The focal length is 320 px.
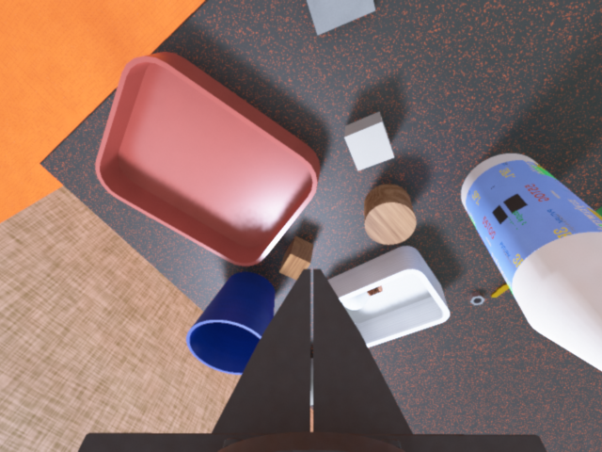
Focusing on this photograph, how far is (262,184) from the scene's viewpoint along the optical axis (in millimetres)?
306

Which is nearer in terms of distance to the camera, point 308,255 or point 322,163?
point 322,163

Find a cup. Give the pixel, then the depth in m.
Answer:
(238, 308), 0.318 m

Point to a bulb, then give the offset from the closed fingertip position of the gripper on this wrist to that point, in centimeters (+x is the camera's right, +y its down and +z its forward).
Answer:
[361,298], offset (5.9, 5.4, 20.2)

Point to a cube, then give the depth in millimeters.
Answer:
[368,141], 243 millimeters

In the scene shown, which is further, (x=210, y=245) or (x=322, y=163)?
(x=210, y=245)

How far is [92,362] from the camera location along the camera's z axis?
60.7cm

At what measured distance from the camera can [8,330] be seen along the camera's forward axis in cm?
52.9

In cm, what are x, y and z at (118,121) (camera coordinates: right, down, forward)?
(-15.1, -8.7, 27.1)

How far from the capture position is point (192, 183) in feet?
1.037

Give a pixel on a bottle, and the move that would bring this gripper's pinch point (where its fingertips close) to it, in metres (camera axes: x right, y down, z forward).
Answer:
(588,289), offset (0.132, 0.009, 0.016)

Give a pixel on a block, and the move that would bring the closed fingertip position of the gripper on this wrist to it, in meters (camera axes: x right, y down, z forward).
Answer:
(296, 258), offset (-0.009, 0.010, 0.181)

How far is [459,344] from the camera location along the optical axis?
394mm

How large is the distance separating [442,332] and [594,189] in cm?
21.5

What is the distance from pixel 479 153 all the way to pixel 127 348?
2.342 feet

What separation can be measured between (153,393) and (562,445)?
0.731 m

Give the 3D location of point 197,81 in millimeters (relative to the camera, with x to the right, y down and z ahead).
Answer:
(-77, -107, 241)

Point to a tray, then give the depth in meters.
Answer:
(203, 159), 0.300 meters

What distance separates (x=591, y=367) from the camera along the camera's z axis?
38.5 centimetres

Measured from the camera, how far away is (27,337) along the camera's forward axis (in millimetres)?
545

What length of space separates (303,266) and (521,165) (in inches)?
7.96

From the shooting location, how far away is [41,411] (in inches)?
20.49
